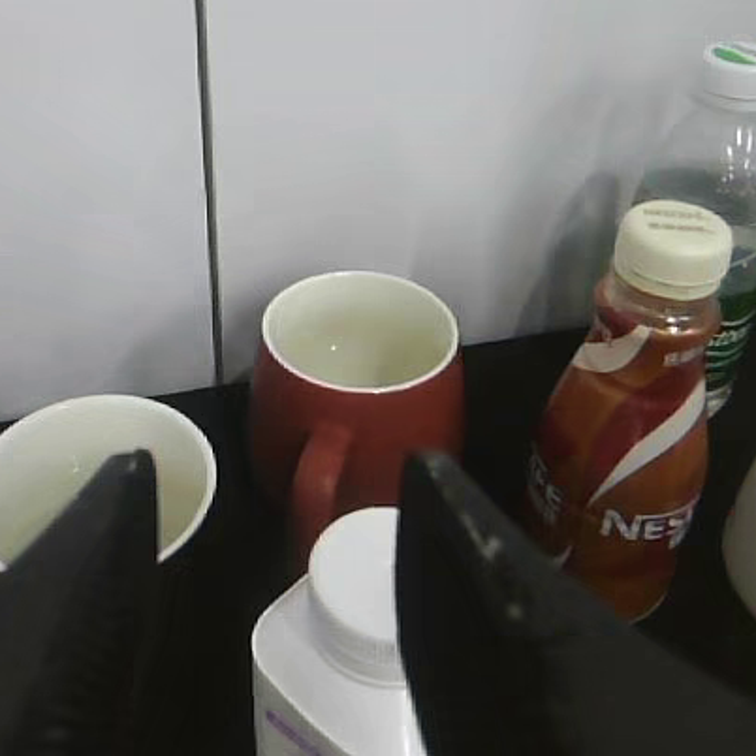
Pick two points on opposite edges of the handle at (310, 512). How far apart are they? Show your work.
Real span ≈ 5.0 cm
Endpoints: (300, 566), (329, 424)
Span in pixels = √((329 - 300)² + (566 - 424)²) = 145 px
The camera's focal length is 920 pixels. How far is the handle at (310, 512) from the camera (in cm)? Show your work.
Depth = focal length · real span / span in pixels = 920 · 5.0 / 145 = 31.7 cm
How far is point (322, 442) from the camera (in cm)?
33.0
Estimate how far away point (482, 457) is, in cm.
40.6
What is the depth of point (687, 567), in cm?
35.7
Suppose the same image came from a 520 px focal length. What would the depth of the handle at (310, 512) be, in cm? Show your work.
Depth = focal length · real span / span in pixels = 520 · 5.0 / 145 = 17.9 cm
